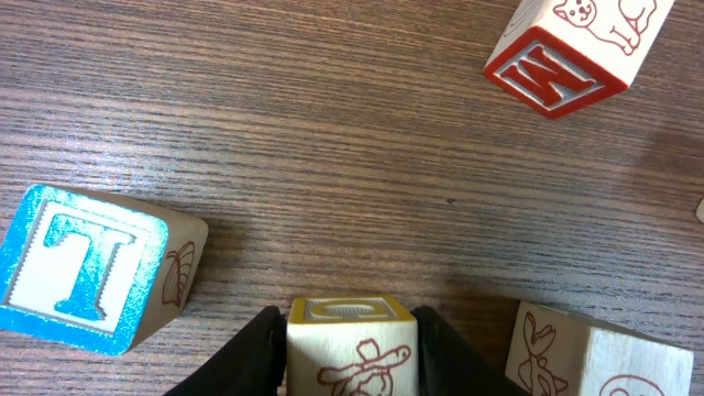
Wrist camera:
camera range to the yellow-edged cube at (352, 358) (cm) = 7.5
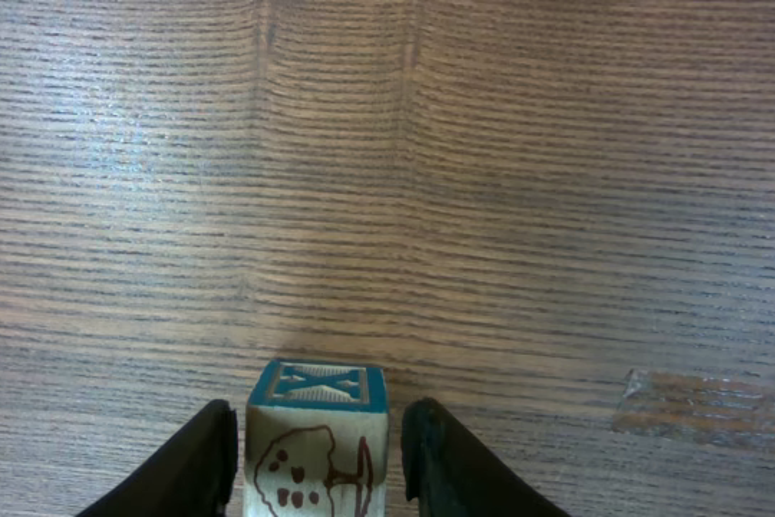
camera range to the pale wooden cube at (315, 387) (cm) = 10.4
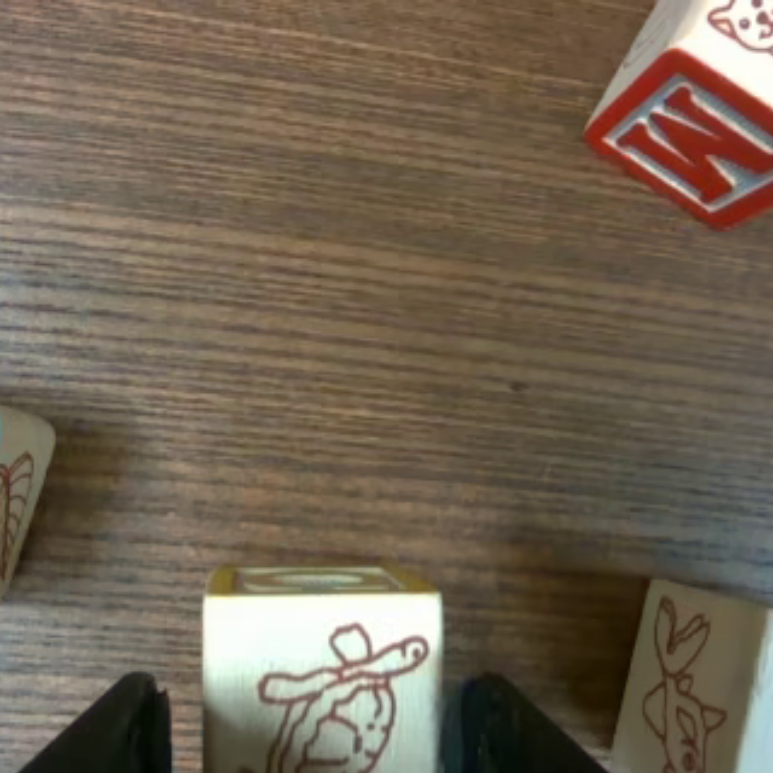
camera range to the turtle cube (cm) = 9.2
